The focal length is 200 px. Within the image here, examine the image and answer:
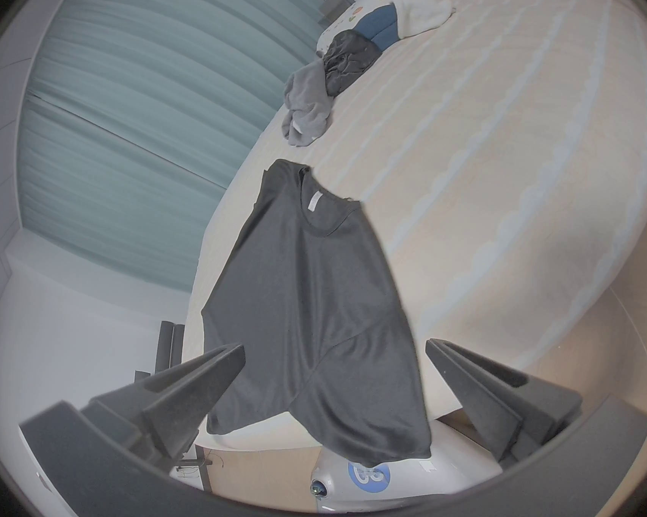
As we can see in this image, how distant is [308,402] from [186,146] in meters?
1.835

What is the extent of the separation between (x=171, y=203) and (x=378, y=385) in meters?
2.134

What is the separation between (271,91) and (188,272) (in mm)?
2261

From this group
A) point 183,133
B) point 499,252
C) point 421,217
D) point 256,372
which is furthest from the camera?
point 183,133

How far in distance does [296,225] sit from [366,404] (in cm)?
26.5

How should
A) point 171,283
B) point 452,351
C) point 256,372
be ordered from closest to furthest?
point 452,351, point 256,372, point 171,283

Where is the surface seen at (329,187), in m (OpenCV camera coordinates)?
(0.009, -0.111, 0.297)

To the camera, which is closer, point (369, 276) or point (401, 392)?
point (401, 392)

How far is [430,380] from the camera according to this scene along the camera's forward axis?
0.125m

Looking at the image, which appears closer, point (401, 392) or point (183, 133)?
point (401, 392)

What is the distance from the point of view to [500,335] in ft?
0.326

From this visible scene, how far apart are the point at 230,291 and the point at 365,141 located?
454 millimetres

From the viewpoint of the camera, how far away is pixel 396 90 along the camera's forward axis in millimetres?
245

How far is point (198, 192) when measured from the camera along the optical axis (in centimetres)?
156.4

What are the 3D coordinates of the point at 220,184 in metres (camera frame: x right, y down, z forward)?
(-0.927, -0.652, 1.571)

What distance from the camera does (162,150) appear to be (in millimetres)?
1186

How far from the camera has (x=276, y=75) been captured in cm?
108.2

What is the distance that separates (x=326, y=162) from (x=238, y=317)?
1.188ft

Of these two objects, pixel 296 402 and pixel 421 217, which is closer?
pixel 421 217

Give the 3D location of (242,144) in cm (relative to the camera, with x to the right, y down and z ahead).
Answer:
(-66.7, -91.4, 137.5)

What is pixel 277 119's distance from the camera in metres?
0.919

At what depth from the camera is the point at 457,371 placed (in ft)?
0.202

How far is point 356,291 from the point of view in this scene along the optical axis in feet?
0.638
